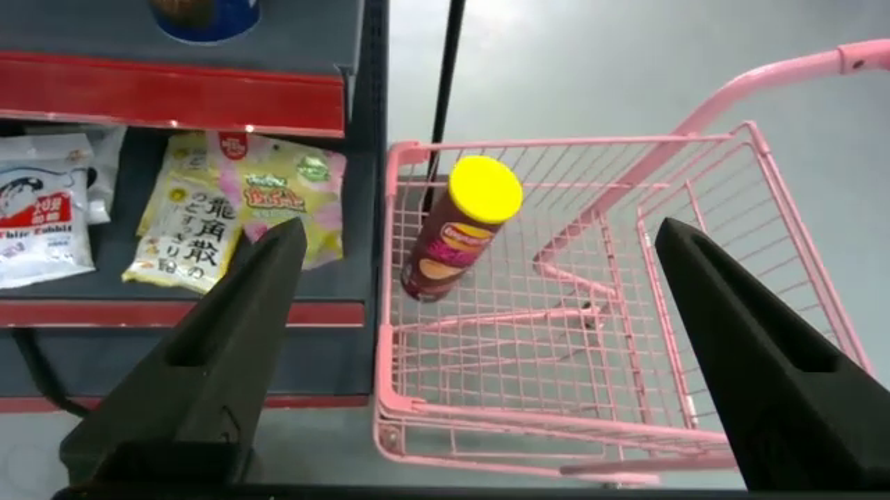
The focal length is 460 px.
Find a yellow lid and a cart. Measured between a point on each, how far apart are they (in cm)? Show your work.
Yellow lid: pixel (483, 182), depth ≈ 40.8 cm
Cart: pixel (543, 382), depth ≈ 112.7 cm
Offset in the image plane ≈ 44.1 cm
Depth offset = 112.7 - 40.8 = 71.9 cm
Total distance = √(offset in the image plane² + depth offset²) = √(44.1² + 71.9²) = 84.3 cm
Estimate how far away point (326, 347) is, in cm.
101.0
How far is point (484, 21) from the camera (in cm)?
180.0
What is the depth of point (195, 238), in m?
0.639
